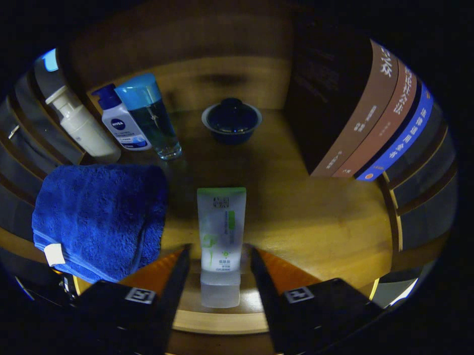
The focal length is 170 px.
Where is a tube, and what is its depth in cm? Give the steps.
Pixel: (220, 236)
Edge pixels: (200, 247), (242, 247)
Apparent size = 242 - 200 = 42 px
Physical size ≈ 4.1 cm
Distance from the camera = focal length · physical size / apparent size = 170 · 4.1 / 42 = 16.6 cm
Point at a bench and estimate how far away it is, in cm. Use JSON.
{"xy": [298, 212], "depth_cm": 17.6}
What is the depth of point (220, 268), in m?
0.143
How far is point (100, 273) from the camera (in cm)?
9.7
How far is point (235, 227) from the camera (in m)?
0.162
